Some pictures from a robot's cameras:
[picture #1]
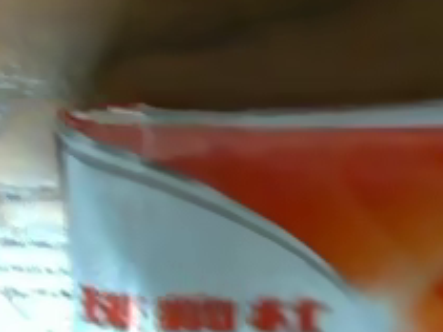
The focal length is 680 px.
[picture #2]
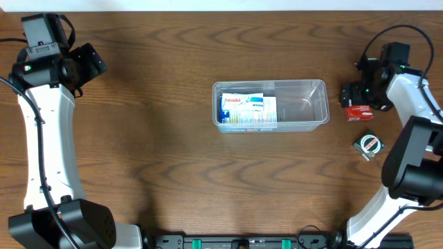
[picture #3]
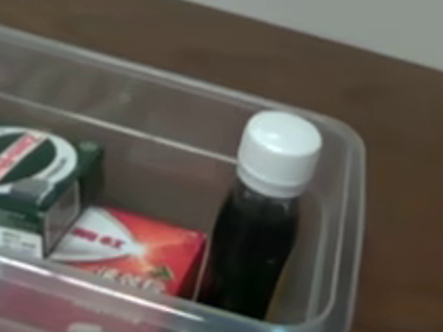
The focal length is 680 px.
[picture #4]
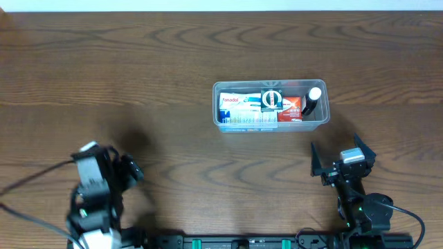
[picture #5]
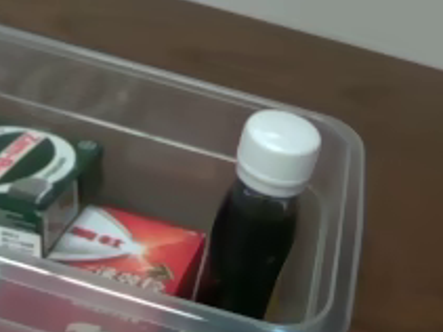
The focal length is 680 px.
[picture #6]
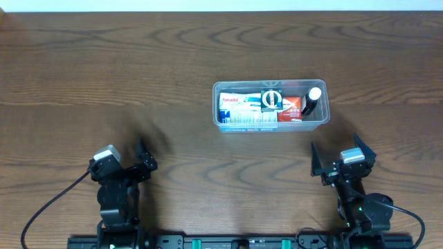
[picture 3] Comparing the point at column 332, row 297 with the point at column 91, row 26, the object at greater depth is the point at column 91, row 26.
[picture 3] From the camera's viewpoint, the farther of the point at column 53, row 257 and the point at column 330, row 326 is the point at column 53, row 257.
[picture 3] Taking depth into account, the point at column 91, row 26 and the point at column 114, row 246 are 0.297 metres apart.
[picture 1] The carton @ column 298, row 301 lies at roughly 0.102 metres from the camera.
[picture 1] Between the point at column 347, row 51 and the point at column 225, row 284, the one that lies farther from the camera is the point at column 347, row 51.
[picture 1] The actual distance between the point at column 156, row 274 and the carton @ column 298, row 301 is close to 0.022 metres.
